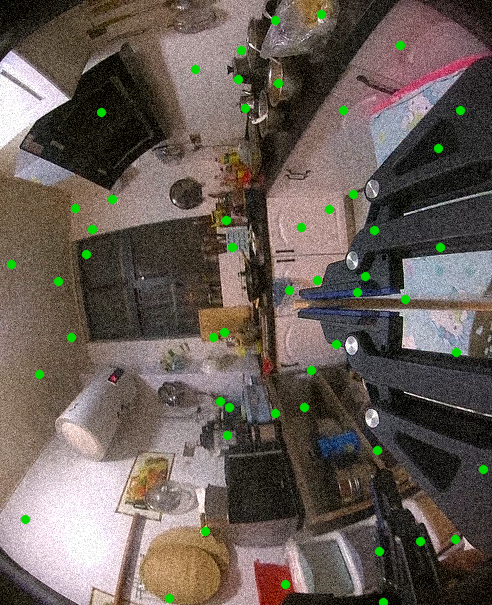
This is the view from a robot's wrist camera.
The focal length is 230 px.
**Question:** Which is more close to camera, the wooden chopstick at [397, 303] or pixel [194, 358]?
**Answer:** The wooden chopstick at [397, 303]

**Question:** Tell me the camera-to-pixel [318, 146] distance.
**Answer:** 2.3 feet

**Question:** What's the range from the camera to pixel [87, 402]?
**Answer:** 4.1 feet

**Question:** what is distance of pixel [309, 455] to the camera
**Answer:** 3.8 feet

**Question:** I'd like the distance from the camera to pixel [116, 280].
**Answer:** 7.0 feet

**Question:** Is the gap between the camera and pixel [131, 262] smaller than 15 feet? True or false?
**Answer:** True

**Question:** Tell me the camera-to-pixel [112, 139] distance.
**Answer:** 2.8 feet

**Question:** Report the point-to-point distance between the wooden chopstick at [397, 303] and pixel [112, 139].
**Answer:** 4.7 feet

